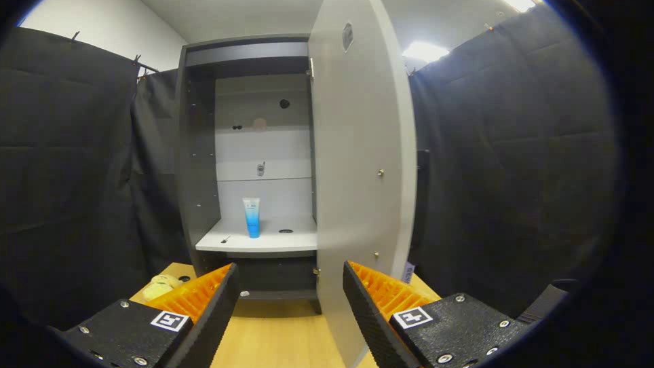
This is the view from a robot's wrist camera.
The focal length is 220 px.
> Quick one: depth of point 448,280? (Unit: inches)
37.5 inches
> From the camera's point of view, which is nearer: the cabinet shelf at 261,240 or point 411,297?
Point 411,297
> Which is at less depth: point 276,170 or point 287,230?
Point 287,230
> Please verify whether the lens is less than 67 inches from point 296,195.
Yes
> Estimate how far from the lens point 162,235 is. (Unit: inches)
36.3 inches
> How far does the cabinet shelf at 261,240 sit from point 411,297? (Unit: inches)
21.2 inches
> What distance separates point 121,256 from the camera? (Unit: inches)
28.1 inches
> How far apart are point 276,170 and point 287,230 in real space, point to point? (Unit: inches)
10.0 inches
